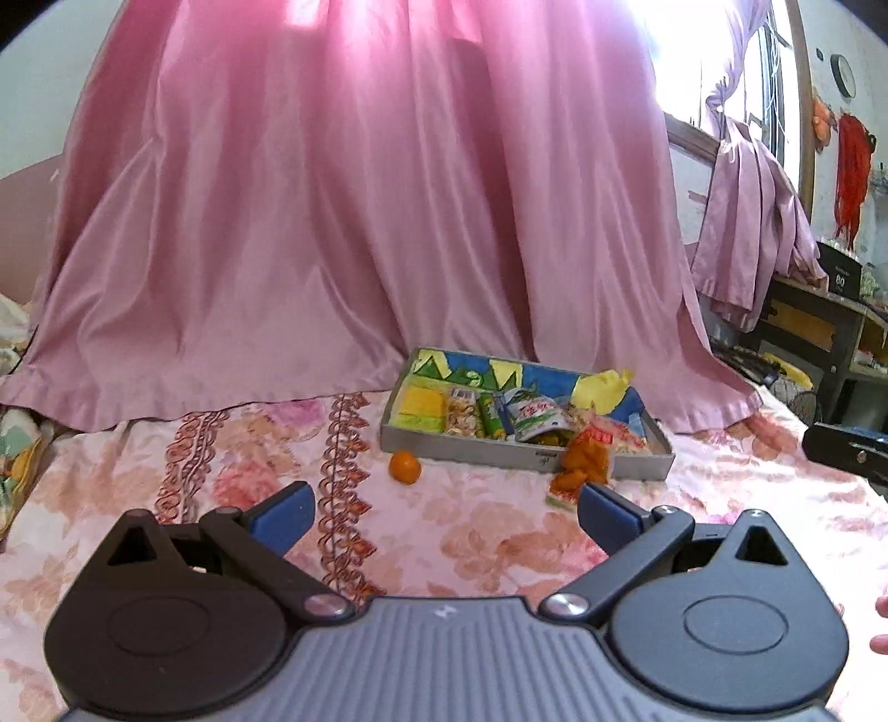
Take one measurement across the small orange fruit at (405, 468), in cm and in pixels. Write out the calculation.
True span ≈ 3.4 cm
Edge pixels: (389, 460), (420, 475)
Span in pixels = √((420 - 389)² + (475 - 460)²) = 34 px
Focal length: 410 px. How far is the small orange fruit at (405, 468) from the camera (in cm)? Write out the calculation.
Distance from the camera = focal length × true span / span in pixels = 410 × 3.4 / 34 = 41.0 cm
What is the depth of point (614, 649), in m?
0.05
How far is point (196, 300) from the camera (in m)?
0.52
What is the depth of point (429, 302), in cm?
65.4
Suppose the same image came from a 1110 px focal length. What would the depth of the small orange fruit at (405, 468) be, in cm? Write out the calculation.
Distance from the camera = focal length × true span / span in pixels = 1110 × 3.4 / 34 = 111.0 cm
